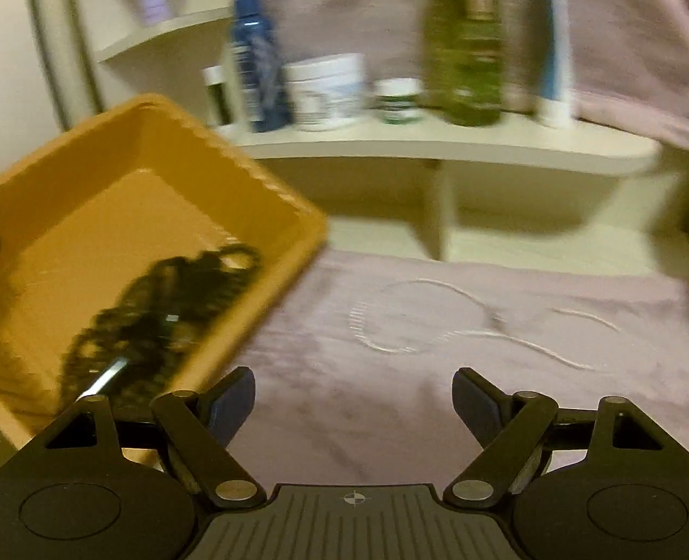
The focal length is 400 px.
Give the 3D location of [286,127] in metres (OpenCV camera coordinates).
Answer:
(-0.052, -0.136, 0.341)

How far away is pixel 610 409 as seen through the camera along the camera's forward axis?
7.5 cm

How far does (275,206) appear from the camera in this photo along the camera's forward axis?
0.321m

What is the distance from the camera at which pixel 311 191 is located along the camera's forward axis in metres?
0.426

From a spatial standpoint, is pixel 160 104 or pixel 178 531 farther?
pixel 160 104

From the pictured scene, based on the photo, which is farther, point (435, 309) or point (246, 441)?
point (435, 309)

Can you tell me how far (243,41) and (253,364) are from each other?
0.850 feet

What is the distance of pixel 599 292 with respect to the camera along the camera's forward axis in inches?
9.51

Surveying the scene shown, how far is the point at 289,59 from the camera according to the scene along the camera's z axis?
1.074ft

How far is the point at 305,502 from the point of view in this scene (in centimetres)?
5.5

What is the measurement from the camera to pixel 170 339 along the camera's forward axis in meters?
0.232

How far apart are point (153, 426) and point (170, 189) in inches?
12.00

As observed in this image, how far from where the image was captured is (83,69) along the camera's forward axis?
0.429 metres

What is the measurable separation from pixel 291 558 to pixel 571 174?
35.9 centimetres

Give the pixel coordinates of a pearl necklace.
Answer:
(462, 330)

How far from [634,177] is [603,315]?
0.148 metres

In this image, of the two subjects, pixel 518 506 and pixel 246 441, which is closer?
pixel 518 506

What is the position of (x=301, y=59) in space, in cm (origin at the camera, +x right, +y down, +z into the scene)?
(-4.0, -19.9, 32.5)
